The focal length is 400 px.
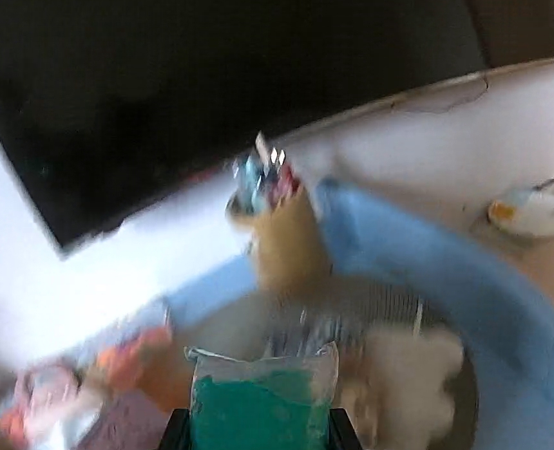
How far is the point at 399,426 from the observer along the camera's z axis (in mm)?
198

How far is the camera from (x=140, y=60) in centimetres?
38.0

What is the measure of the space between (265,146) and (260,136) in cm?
1.3

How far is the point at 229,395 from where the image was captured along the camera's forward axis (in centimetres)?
10.1

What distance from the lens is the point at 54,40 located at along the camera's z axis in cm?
33.8

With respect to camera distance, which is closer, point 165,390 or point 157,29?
point 165,390

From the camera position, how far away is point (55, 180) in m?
0.38

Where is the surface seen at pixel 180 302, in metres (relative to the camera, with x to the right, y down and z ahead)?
(-0.135, 0.106, 0.537)

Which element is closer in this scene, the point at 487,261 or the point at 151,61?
the point at 487,261

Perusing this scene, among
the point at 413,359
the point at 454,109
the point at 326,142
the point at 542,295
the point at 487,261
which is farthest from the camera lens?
the point at 454,109

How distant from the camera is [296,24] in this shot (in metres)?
0.42

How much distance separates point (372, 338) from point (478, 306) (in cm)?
13.2

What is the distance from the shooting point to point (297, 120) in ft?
1.51

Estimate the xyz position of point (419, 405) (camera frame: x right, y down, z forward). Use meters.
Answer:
(0.086, 0.102, 0.206)

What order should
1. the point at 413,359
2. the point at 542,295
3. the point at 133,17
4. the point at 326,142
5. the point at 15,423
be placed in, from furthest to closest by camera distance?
the point at 326,142, the point at 15,423, the point at 133,17, the point at 542,295, the point at 413,359

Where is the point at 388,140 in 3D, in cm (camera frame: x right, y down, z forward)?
(18.3, -14.7, 63.8)

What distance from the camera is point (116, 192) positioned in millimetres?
412

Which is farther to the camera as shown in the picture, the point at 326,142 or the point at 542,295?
the point at 326,142

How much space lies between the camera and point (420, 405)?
20.6cm

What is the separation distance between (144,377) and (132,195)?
20.1 cm

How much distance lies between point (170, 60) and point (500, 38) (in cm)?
51.4

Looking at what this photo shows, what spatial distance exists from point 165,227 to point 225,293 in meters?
0.13

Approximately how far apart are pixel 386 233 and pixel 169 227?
294 mm
